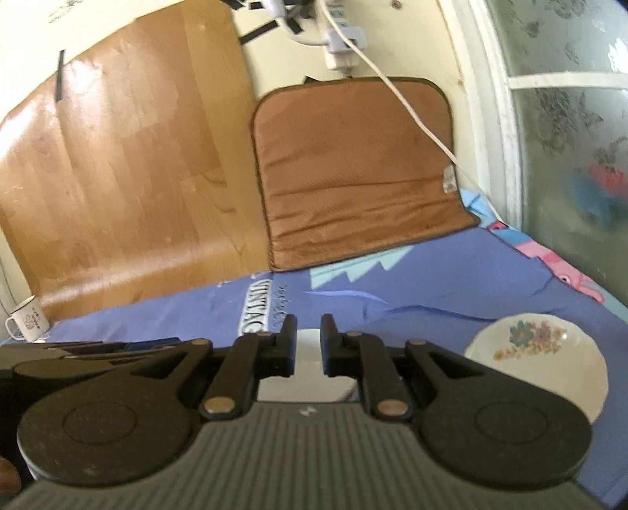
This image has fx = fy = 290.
Operator: So how far away from us is the flowered plate located at x=538, y=361 in this picture?
Robot: 154 mm
Operator: How distant is the brown cushion located at x=353, y=177 from the wooden board located at x=118, y=177?
Robot: 449 mm
Operator: Along the viewing direction, how far away is the spot at pixel x=462, y=127?
Robot: 491 mm
Operator: hey which is further back, the wooden board located at x=118, y=177 or the spot at pixel x=302, y=27
Robot: the wooden board located at x=118, y=177
Operator: What depth does the camera see the brown cushion located at x=353, y=177 at?
Robot: 492 mm
Operator: I need the actual distance from the spot at pixel x=302, y=27 to the flowered plate located at x=538, y=361, not the on-screen one.
Robot: 572 mm
Operator: Is the spot at pixel x=445, y=279 further back in the scene than the spot at pixel x=154, y=122?
Robot: no
